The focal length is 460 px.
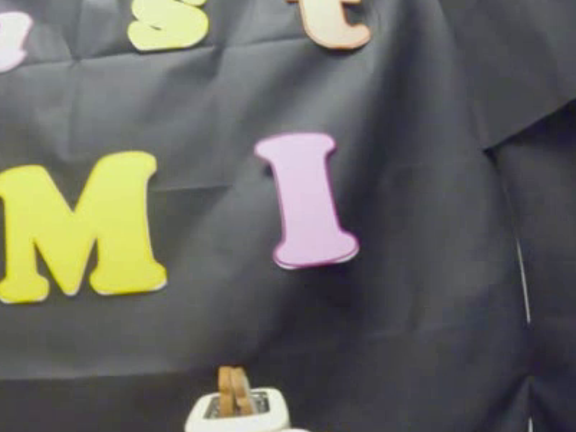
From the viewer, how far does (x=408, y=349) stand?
83.1 cm

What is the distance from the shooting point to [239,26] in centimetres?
102.2

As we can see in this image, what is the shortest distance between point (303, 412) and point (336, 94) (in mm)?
748

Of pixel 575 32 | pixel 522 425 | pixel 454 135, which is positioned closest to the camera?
pixel 575 32

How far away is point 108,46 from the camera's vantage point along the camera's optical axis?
3.144 ft

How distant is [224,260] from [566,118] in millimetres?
695

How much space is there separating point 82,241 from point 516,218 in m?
0.865

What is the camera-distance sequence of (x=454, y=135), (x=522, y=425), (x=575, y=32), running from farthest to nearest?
(x=454, y=135) → (x=522, y=425) → (x=575, y=32)

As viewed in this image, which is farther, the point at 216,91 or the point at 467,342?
the point at 216,91

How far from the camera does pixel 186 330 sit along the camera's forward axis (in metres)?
0.788

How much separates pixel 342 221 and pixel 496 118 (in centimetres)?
44.0

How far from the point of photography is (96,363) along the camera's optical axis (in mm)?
748

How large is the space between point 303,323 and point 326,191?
29.0cm

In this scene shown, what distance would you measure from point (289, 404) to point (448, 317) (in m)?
0.359

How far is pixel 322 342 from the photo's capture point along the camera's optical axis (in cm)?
82.5

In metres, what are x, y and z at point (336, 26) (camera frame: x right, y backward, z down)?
(0.115, -1.035, -0.532)

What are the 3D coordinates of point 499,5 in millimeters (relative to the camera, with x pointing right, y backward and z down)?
(454, -839, -547)

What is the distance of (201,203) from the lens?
2.861 feet

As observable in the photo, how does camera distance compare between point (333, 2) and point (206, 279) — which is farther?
point (333, 2)

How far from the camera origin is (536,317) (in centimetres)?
80.5

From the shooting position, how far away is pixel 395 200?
0.922 metres

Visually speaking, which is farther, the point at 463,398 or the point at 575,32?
the point at 463,398

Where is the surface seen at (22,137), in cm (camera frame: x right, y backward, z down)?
(-56.5, -86.1, -20.8)
